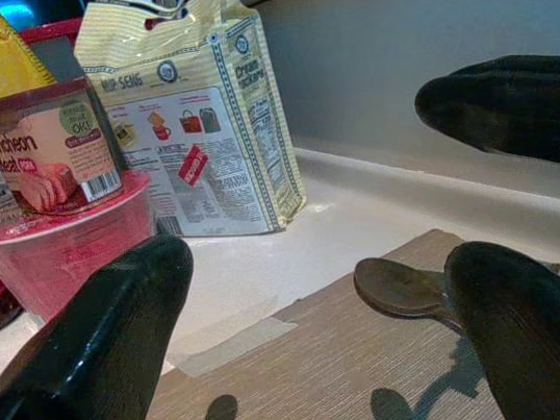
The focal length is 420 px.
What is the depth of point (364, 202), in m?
0.404
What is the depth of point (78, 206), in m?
0.277
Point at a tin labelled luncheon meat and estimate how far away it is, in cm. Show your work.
Location: (45, 139)
Endpoints: (26, 92), (68, 214)
Span in pixels = √((68 − 26)² + (214 − 92)²) = 129 px
Physical span ≈ 7.8 cm
Depth = focal length × physical span / span in pixels = 420 × 7.8 / 129 = 25.4 cm
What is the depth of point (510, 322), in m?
0.076
